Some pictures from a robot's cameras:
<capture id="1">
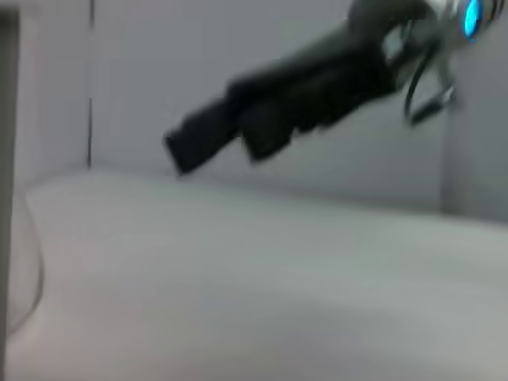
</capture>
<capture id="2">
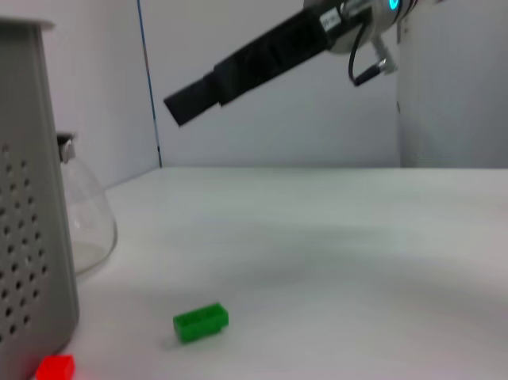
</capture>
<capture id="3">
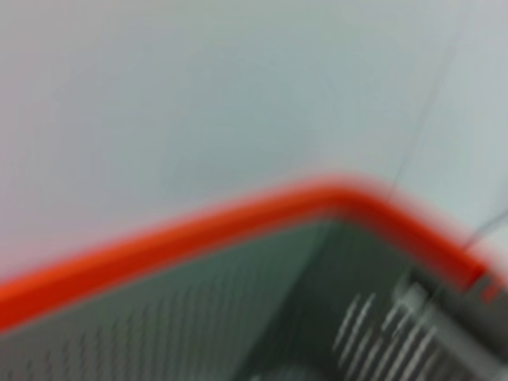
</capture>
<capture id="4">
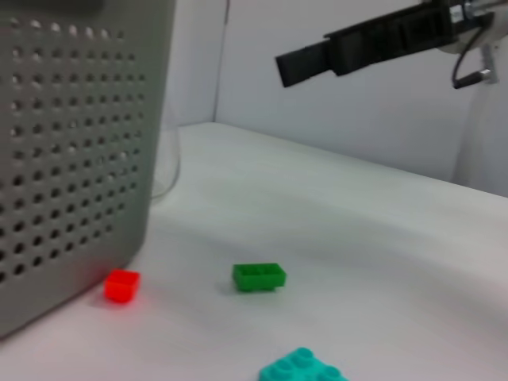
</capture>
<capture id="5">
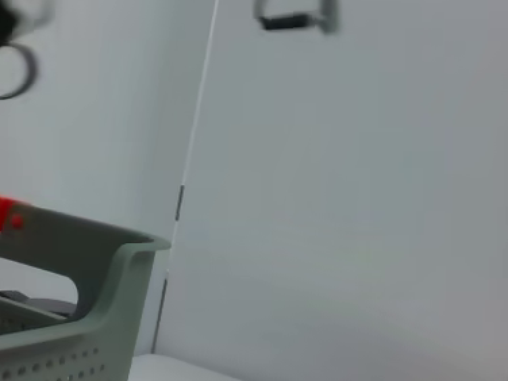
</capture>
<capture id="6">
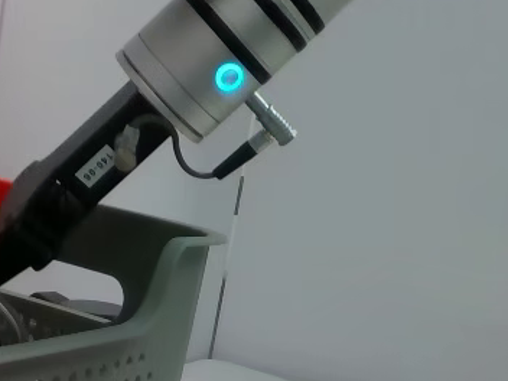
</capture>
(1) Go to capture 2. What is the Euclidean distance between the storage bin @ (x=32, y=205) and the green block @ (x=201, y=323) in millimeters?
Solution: Somewhere around 119 mm.
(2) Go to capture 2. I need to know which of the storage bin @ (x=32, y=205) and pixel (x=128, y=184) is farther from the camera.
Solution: Pixel (x=128, y=184) is further.
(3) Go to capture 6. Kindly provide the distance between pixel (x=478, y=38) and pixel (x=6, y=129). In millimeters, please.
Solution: That's roughly 485 mm.
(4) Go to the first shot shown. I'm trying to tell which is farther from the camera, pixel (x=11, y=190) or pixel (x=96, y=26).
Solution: That's pixel (x=96, y=26).
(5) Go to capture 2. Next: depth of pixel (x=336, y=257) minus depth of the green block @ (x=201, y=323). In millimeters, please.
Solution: Depth difference is 108 mm.
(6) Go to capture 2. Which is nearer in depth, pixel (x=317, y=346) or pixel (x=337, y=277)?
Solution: That's pixel (x=317, y=346).
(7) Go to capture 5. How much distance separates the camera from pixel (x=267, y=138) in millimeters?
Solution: Its depth is about 961 mm.
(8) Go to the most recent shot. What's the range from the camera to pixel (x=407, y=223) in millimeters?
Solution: Looks like 908 mm.
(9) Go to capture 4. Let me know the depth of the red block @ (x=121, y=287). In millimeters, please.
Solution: The depth is 266 mm.
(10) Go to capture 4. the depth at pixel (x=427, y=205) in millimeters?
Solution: Roughly 553 mm.
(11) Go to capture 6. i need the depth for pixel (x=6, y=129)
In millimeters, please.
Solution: The depth is 646 mm.
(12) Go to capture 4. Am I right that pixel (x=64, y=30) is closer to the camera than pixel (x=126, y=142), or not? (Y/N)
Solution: Y
